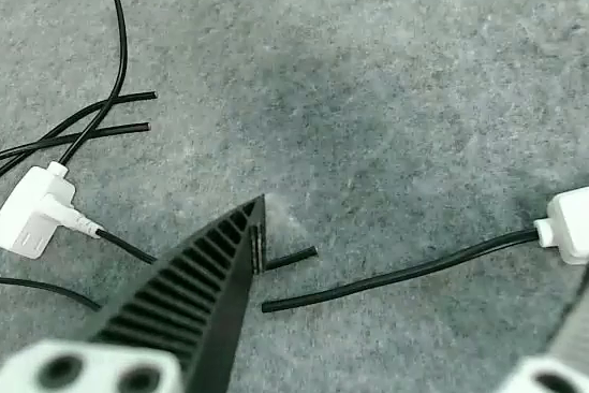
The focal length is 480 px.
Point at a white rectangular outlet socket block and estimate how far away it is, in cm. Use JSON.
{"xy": [23, 231], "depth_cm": 27.1}
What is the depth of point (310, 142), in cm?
26.8
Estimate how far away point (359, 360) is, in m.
0.219
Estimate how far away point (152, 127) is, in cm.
30.5
